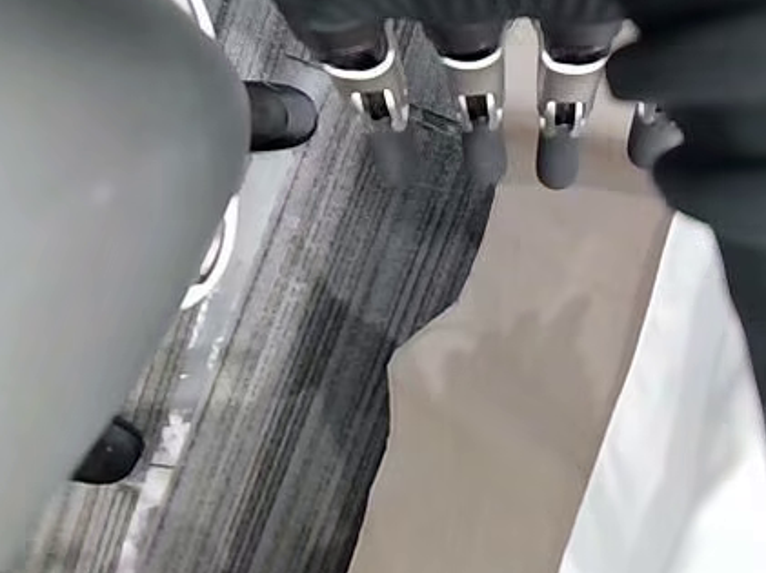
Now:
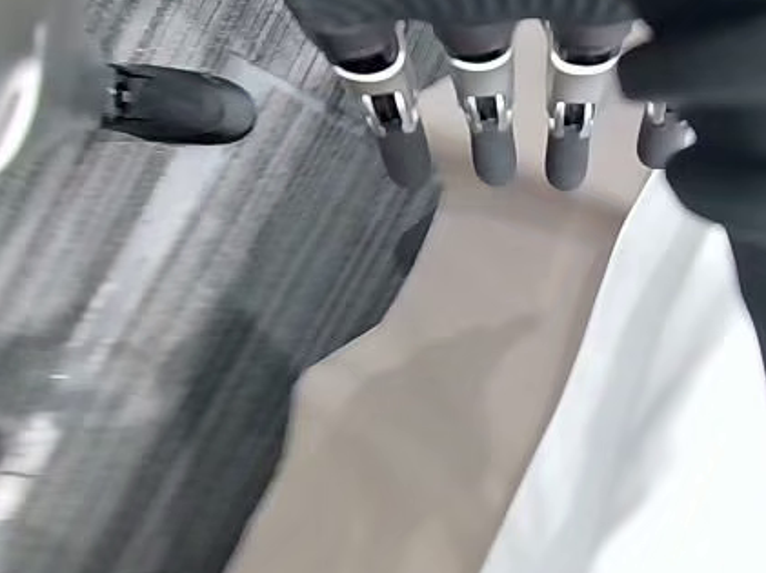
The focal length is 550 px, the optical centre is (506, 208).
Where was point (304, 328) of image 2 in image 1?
[392, 312]
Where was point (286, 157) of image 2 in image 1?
[351, 151]
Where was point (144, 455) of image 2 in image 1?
[266, 440]
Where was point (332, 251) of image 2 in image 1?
[407, 236]
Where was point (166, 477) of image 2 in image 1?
[288, 458]
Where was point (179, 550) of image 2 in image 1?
[309, 523]
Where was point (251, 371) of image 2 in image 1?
[350, 357]
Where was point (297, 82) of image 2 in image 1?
hidden
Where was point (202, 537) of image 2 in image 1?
[328, 510]
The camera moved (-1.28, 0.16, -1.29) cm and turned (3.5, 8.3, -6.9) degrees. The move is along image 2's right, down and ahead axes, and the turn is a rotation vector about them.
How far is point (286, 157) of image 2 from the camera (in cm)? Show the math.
Same point in image 1: (351, 151)
Lens distortion: small
Corrected for the turn = (351, 151) rotated by (-3.5, -8.3, 6.9) degrees = (269, 159)
Disparity in x = 269 - 286 = -17 px
Pixels from centre = 269 - 506 = -237 px
Depth = (focal length · move right - pixels from centre · move ahead) / disparity = (550 · (-1.28) - (-237) · (-1.29)) / (-17) = (-704 - 305.73) / (-17) = -1009.73 / (-17) = 59.4 cm
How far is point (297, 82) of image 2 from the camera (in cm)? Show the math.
Same point in image 1: hidden, so can't triangulate
Depth by eye ≈ 58.2 cm
